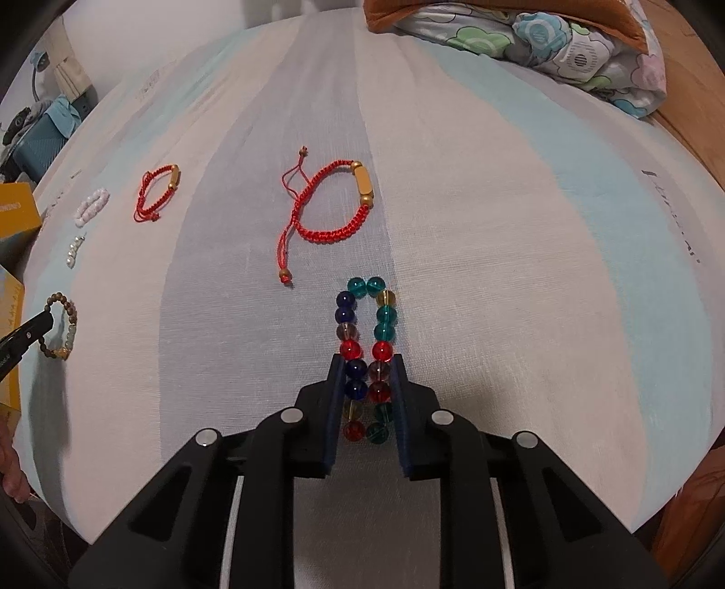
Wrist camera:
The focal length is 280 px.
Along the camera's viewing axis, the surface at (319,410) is 7.9 centimeters out.
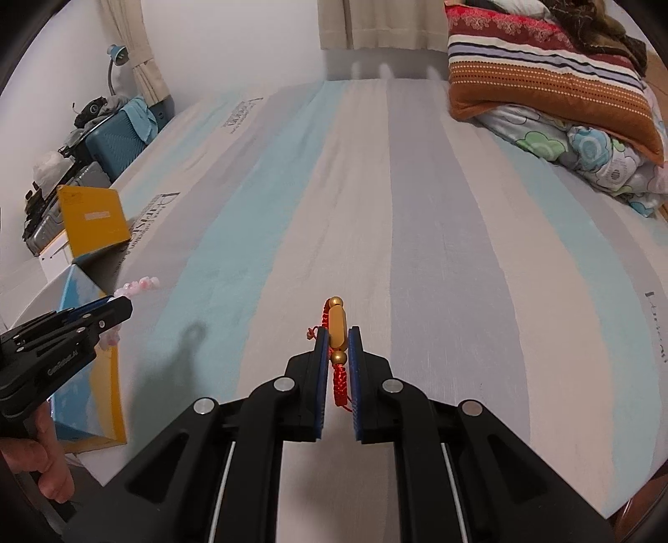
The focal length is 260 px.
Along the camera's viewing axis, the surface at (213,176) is 52.4 centimeters out.
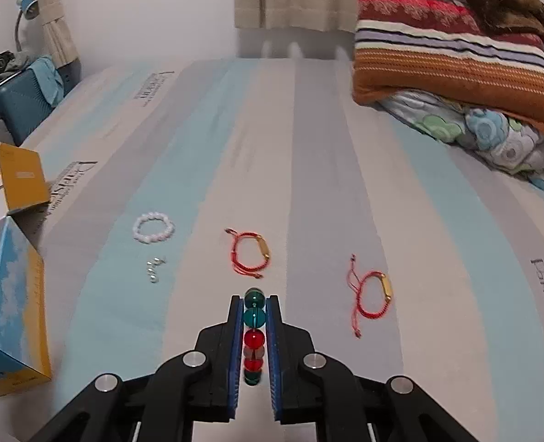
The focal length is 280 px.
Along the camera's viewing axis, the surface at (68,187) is 53.2 centimeters out.
